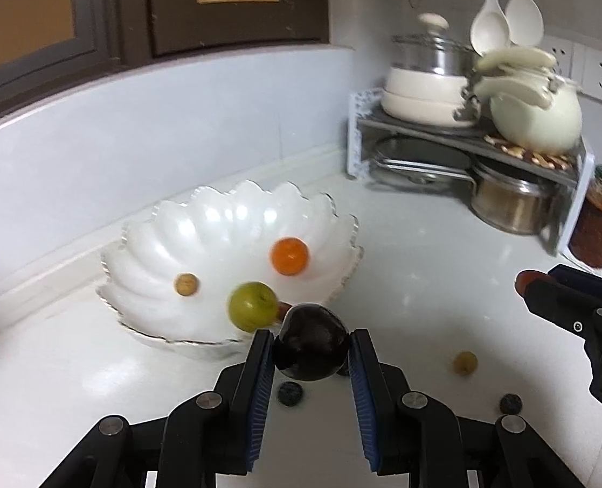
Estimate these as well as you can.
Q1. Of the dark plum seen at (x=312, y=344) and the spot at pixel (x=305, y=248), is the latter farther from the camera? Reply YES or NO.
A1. YES

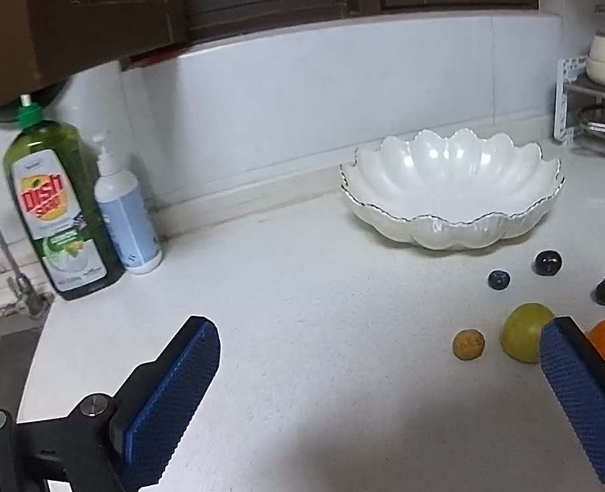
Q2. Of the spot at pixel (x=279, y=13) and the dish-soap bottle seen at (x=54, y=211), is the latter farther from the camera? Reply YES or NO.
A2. NO

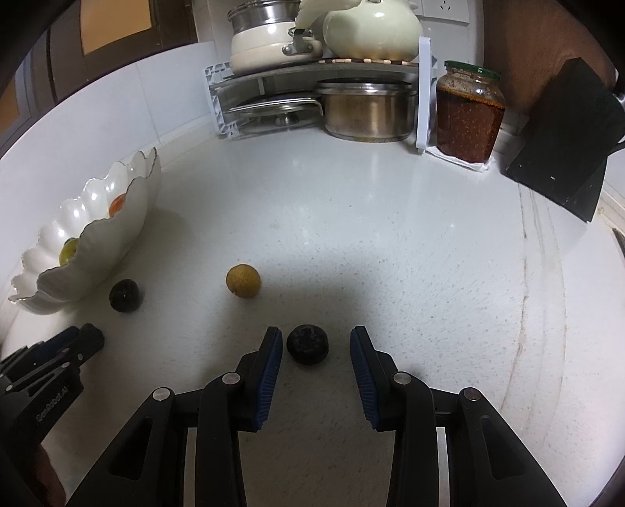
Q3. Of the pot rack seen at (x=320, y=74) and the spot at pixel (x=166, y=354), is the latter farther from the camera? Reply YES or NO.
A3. NO

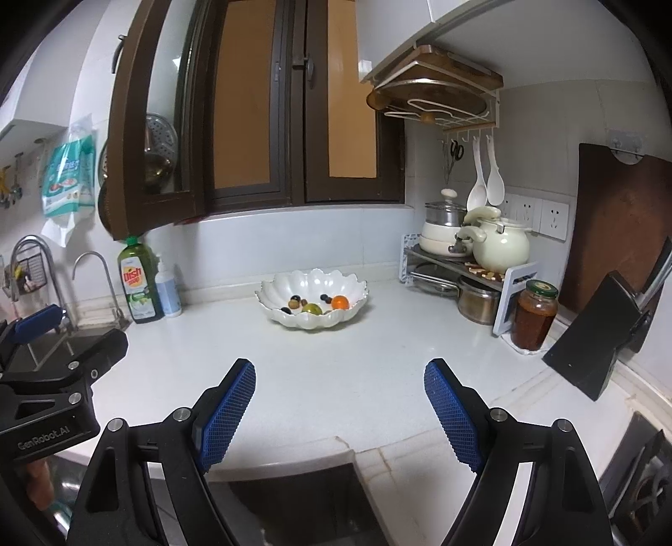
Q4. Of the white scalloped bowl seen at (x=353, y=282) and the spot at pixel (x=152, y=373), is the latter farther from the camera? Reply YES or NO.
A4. NO

